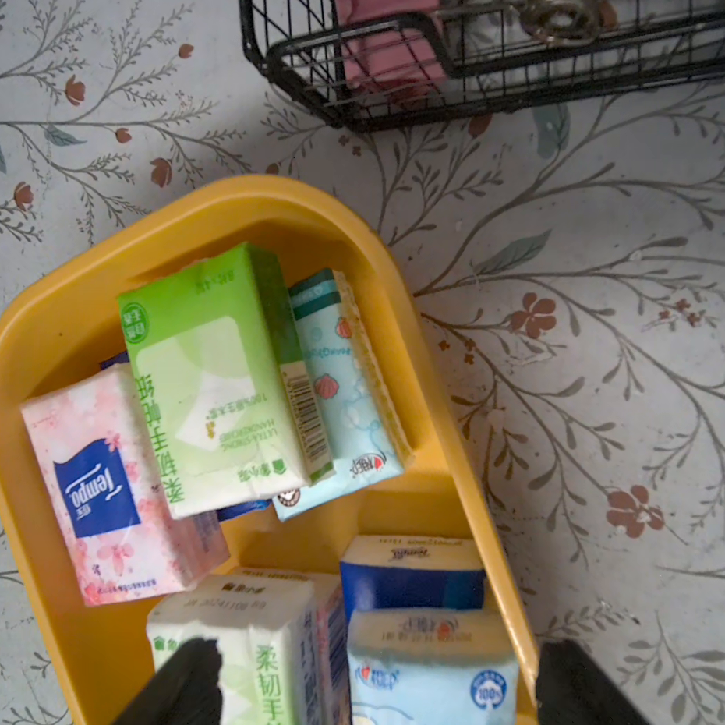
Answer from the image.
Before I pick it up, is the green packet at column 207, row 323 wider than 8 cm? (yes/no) no
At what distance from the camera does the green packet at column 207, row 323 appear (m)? around 0.166 m
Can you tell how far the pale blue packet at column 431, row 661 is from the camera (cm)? around 16.0 cm
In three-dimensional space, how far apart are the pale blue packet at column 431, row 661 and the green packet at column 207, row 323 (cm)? around 11.9 cm
